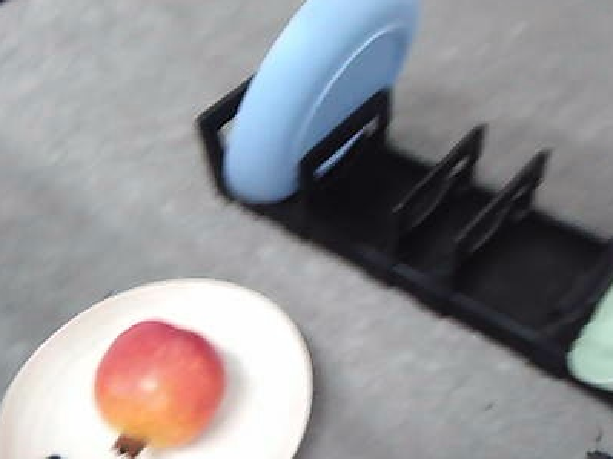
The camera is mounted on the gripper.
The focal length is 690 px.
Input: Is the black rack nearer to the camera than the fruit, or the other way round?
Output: Should be the fruit.
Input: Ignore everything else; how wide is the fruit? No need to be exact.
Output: Around 3 in across.
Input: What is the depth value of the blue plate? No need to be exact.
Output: It's about 17 in away.
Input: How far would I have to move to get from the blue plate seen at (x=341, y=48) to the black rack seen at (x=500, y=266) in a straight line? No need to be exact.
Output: I'd say 8 in.
